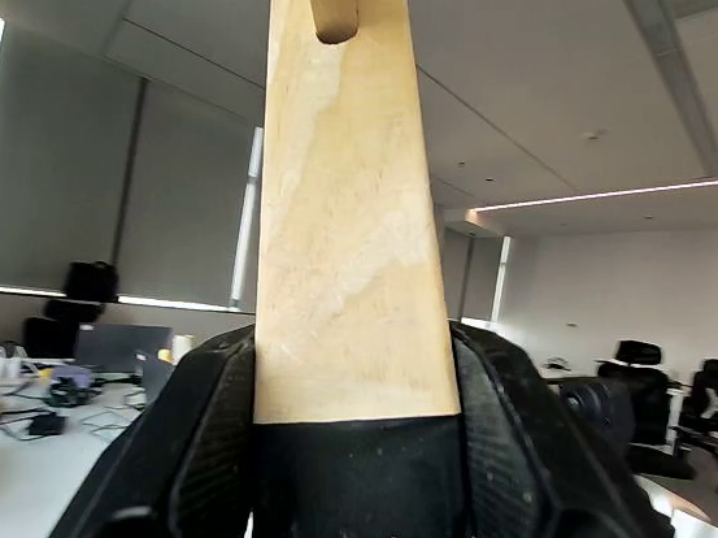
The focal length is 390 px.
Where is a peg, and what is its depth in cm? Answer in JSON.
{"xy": [333, 0], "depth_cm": 9.5}
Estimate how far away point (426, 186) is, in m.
0.087
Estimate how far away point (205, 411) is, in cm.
6.1
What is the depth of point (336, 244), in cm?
8.6
